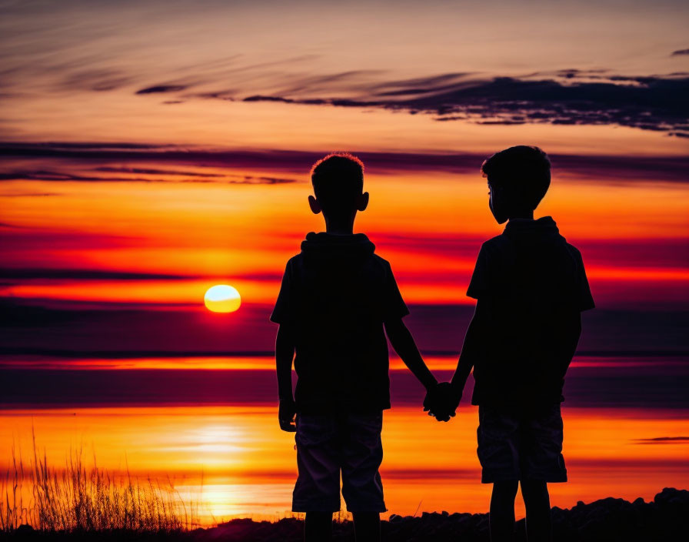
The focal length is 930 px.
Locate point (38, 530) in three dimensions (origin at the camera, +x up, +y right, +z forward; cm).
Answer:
(-240, -284, 866)

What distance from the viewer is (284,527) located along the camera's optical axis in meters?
8.20

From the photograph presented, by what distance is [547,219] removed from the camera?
576 cm

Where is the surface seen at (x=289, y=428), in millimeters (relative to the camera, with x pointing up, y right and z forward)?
(-932, -326, 5539)

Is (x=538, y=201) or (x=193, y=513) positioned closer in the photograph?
(x=538, y=201)

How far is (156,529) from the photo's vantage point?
27.8 feet

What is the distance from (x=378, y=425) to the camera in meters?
5.47

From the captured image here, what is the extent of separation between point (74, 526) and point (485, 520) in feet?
12.6

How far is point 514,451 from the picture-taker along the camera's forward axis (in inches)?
217

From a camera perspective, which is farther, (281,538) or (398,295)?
(281,538)

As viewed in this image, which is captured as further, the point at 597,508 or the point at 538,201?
the point at 597,508

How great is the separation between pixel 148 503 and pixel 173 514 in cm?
34

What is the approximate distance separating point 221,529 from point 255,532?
356 millimetres

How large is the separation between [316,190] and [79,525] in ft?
16.1

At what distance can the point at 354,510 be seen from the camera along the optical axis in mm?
5375

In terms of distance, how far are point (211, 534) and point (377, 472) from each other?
3.15 meters

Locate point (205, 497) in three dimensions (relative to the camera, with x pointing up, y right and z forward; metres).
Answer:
(-2.16, -1.32, 8.92)

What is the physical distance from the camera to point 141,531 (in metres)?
8.52

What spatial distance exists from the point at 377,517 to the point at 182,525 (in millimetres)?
3580

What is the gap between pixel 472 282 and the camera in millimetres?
5680

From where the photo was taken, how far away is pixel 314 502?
17.7ft
